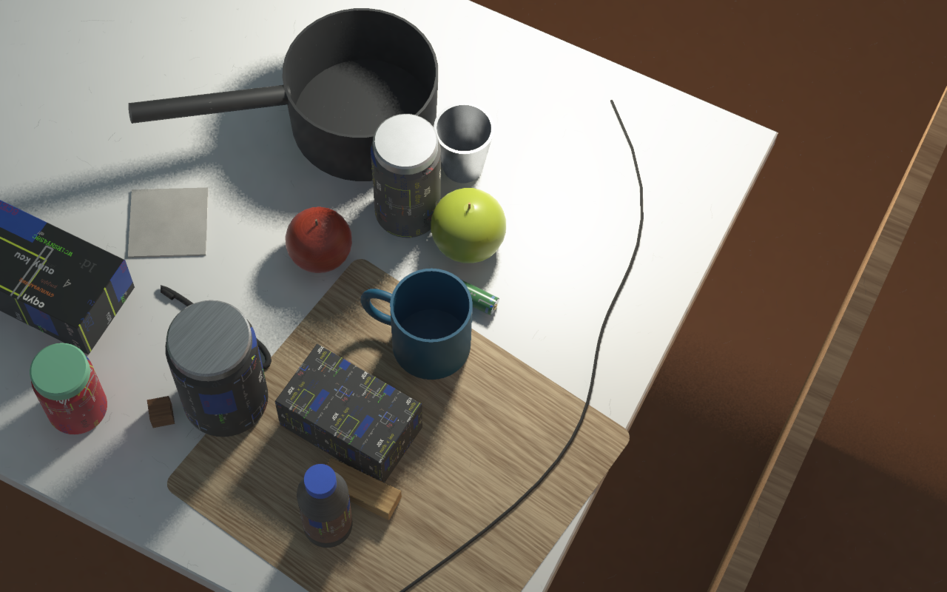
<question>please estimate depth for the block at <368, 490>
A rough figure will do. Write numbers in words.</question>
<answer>one hundred sixty-eight centimetres</answer>
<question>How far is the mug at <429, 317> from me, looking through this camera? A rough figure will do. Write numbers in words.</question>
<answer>one hundred seventy-nine centimetres</answer>
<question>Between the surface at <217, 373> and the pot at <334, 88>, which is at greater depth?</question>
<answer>the pot at <334, 88></answer>
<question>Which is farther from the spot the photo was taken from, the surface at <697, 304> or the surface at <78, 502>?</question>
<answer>the surface at <697, 304></answer>
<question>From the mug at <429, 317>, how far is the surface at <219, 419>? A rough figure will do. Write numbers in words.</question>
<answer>twenty-six centimetres</answer>
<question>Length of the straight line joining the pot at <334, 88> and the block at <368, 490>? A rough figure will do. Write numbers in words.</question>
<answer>fifty centimetres</answer>
